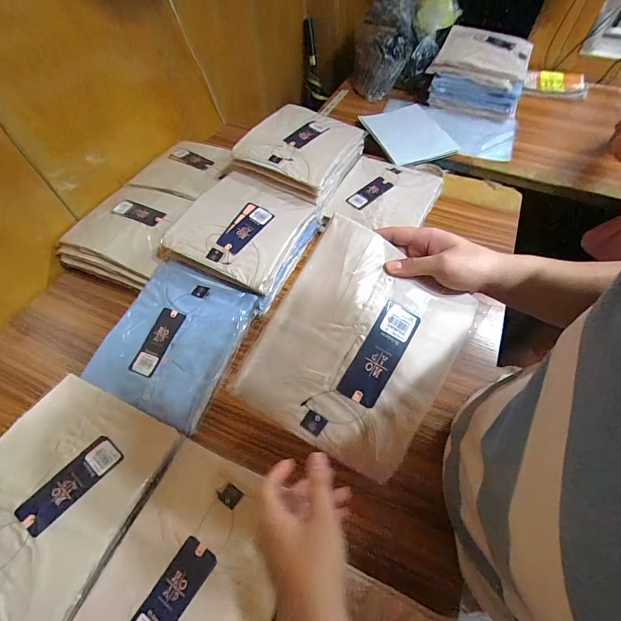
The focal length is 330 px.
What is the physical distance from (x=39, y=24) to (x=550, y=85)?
145.4 cm

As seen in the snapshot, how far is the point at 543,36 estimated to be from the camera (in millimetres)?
1083

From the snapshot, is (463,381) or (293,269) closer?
(463,381)

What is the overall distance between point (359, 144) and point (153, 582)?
34.61 inches

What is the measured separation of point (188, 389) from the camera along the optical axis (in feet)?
1.726

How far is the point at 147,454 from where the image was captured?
0.461 m

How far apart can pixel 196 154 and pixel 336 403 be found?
72.7 centimetres

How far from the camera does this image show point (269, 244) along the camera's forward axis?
615mm

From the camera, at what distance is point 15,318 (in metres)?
0.665

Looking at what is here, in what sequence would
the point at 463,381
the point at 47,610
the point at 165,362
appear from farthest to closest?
the point at 463,381
the point at 165,362
the point at 47,610

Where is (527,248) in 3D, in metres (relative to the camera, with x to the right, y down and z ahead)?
(0.594, -0.170, 0.902)

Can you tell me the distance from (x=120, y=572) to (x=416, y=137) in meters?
1.137

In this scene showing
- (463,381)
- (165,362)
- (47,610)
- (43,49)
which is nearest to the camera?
(47,610)

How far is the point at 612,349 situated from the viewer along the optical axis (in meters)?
0.226

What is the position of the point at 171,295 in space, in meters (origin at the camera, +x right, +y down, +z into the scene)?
(-0.254, -0.028, 0.600)

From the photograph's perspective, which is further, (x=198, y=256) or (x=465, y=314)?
(x=198, y=256)

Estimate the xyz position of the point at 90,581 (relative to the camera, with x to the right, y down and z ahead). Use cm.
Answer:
(-26.0, 32.0, 38.9)

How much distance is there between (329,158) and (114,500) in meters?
0.693

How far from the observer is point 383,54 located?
0.984m

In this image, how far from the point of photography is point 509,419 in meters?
0.330

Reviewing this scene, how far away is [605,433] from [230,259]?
534 millimetres

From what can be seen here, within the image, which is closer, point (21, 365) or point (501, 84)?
point (21, 365)

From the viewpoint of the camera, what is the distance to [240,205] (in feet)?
2.093
